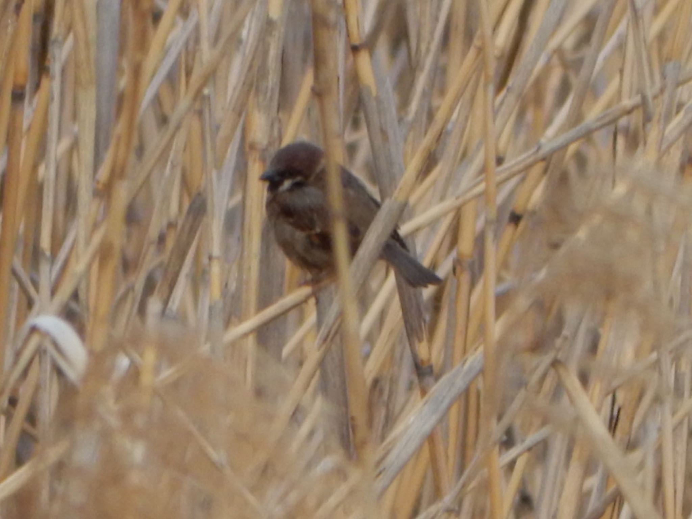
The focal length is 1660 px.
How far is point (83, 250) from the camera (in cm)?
82.1
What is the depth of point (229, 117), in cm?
87.3
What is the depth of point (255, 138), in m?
0.891
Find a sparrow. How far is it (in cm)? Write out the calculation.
Position in the image: (313, 215)
Endpoints: (266, 169), (424, 286)
Apparent span = √((424 - 266)² + (286 - 169)²) = 197 px
Real span ≈ 12.0 cm
Distance = focal length · real span / apparent span = 1660 · 12.0 / 197 = 101.1 cm
